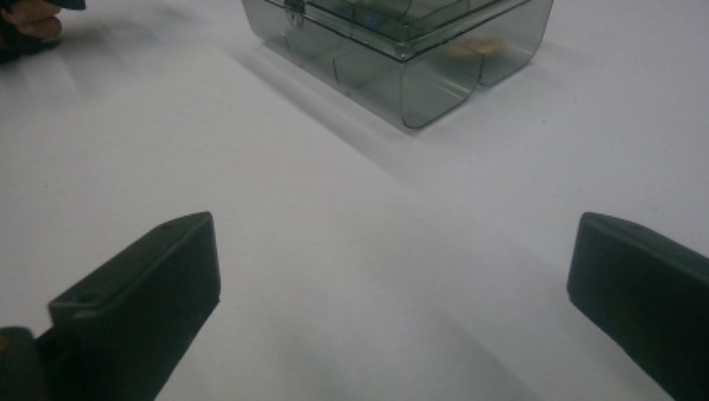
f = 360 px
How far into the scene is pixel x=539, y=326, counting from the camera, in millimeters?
around 122 millimeters
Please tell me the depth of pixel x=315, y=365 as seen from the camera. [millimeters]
around 121 millimeters
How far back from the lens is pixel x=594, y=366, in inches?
around 4.4 inches
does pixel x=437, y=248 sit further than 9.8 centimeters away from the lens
yes
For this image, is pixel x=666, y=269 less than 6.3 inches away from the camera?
yes
